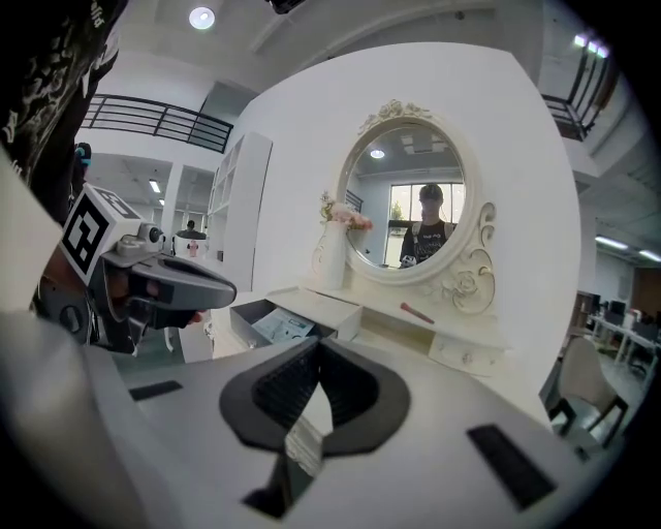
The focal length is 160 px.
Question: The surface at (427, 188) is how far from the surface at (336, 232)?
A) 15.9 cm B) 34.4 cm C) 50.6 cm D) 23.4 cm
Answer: B)

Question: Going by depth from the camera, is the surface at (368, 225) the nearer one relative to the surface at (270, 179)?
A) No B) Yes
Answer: B)

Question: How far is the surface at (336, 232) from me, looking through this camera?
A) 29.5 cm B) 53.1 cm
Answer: B)

